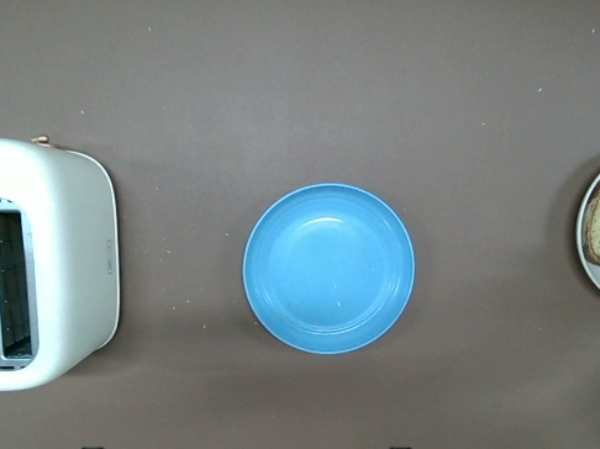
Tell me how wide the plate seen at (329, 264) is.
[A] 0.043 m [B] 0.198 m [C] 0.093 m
B
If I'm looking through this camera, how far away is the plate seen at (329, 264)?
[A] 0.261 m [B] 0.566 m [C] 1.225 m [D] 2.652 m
B
